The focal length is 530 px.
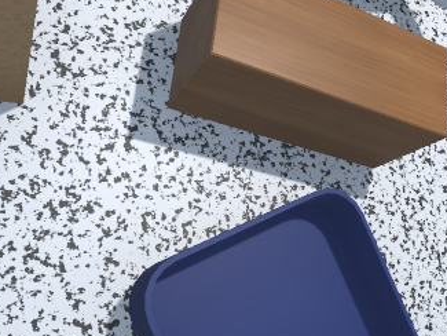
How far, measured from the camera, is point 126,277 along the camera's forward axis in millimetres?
218

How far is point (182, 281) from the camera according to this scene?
0.223m

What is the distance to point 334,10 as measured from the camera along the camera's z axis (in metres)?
0.227

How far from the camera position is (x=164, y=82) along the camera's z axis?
249 millimetres

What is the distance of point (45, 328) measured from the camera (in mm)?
201

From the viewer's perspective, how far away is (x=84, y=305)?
0.209 metres

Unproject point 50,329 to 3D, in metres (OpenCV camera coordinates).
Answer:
(-0.066, 0.062, 0.202)

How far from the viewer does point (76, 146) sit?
0.739ft

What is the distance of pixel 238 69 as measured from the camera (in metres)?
0.205
